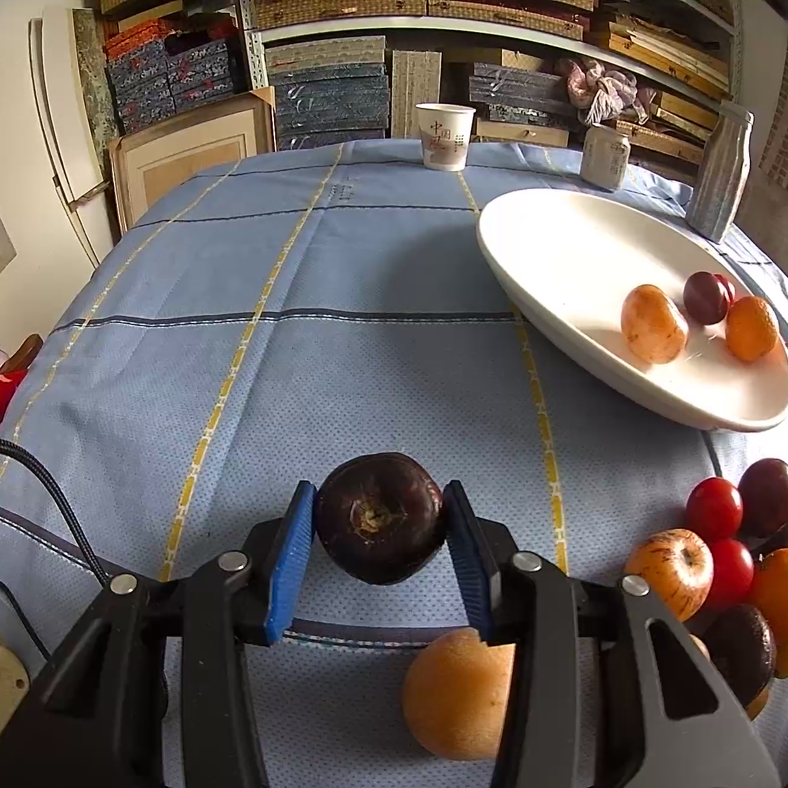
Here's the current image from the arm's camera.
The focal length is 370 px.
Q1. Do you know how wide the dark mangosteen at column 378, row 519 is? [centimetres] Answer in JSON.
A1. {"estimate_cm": 4.1}

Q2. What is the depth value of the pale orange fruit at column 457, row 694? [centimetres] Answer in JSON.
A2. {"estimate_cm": 7.5}

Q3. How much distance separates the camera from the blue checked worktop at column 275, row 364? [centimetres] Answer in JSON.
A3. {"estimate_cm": 19.1}

